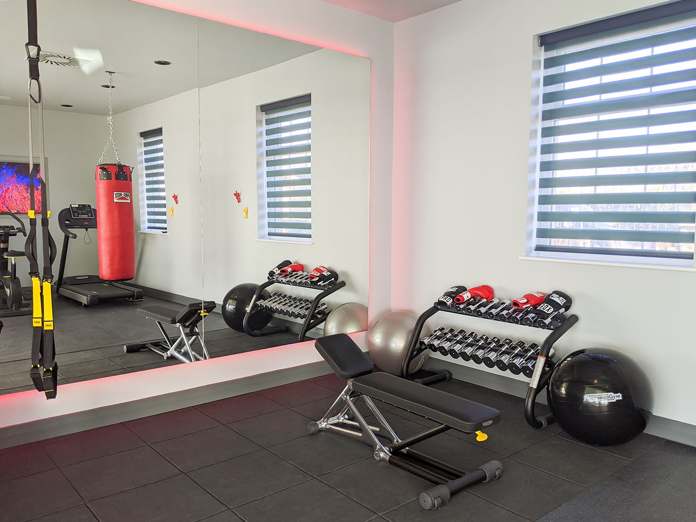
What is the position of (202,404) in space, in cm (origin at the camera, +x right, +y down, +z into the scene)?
(-96, 95, 356)

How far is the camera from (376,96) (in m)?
4.35

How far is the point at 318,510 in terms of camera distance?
2.32 meters

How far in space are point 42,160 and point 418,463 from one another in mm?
2282

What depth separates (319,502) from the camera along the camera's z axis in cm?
239

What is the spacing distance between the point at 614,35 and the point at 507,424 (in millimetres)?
2410

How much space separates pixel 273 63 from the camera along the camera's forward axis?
3.71m

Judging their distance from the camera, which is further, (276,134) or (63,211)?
(276,134)

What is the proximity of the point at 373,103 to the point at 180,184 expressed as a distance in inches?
68.6

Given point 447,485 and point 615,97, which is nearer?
point 447,485

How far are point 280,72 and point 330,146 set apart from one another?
25.2 inches

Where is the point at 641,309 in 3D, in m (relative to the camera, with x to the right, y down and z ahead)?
(1.68, 0.28, 3.10)

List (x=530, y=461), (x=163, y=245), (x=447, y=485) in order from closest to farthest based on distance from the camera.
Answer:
(x=447, y=485)
(x=530, y=461)
(x=163, y=245)

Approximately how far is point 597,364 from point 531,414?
0.48 meters

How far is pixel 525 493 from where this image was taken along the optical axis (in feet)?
8.11

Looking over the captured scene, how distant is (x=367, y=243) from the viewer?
4391 millimetres

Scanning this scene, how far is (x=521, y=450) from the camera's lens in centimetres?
292

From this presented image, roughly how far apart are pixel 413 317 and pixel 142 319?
1.99 meters

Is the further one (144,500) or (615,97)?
(615,97)

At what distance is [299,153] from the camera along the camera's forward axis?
393 cm

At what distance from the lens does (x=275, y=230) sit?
3875 millimetres

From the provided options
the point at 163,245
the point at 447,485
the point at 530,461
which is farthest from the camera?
the point at 163,245

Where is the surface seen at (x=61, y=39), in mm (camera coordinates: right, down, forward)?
(-1497, -1157, 2818)
